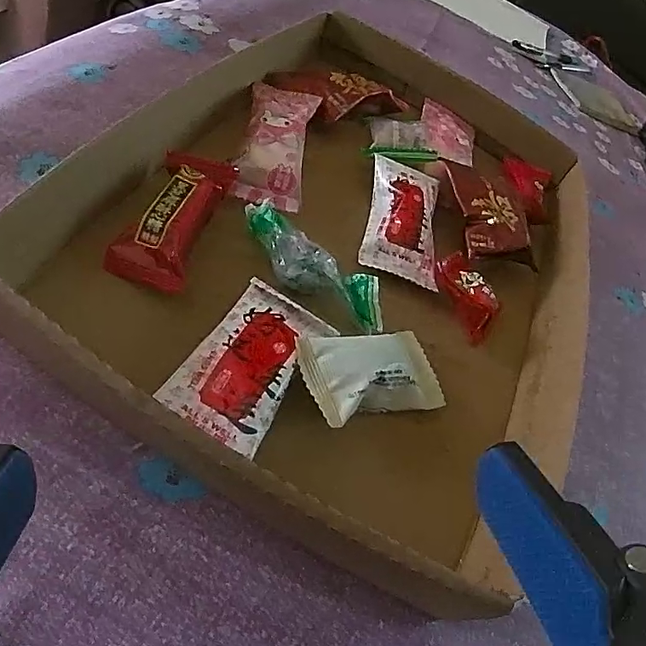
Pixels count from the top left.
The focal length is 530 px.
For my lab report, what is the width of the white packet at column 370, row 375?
2.9 cm.

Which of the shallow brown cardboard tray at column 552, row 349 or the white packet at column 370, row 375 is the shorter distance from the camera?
The white packet.

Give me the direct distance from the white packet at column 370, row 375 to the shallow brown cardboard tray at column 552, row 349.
9.8 cm.

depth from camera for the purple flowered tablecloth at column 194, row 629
12.4 cm.

